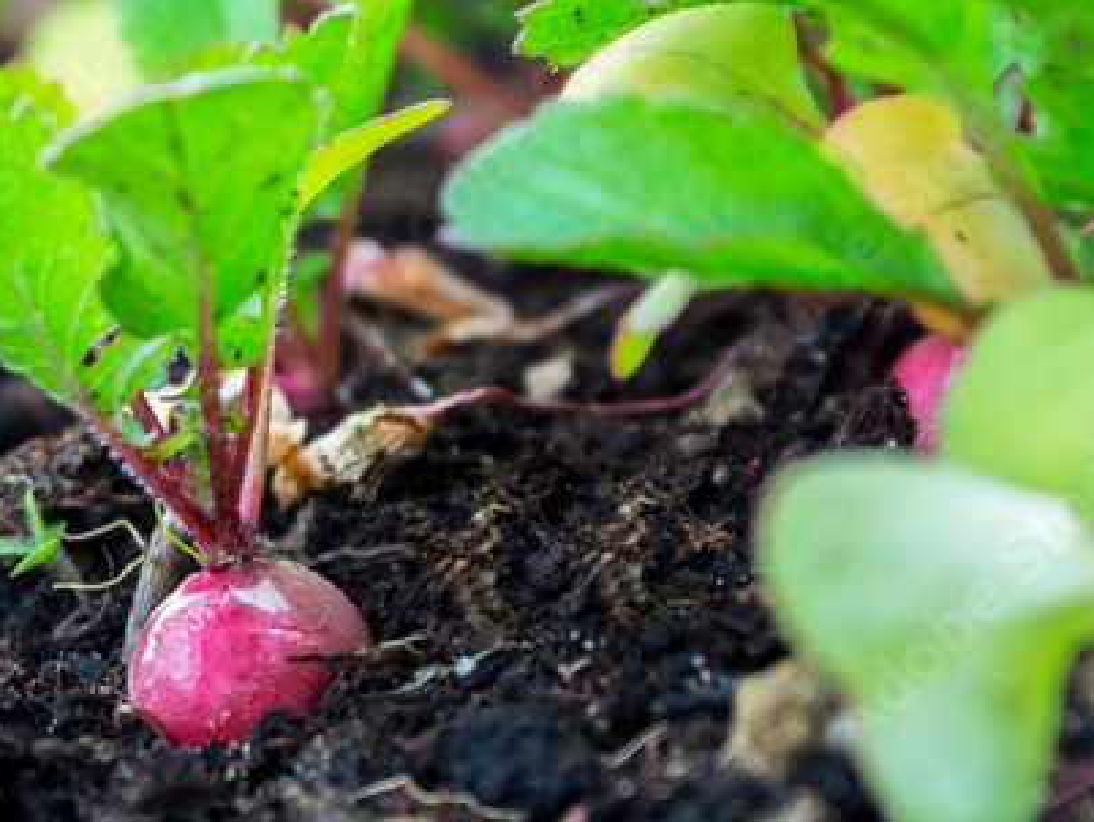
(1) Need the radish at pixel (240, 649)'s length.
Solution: approximately 27mm
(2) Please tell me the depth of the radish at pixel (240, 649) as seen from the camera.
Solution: approximately 324mm
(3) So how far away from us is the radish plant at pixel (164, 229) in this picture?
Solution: approximately 306mm
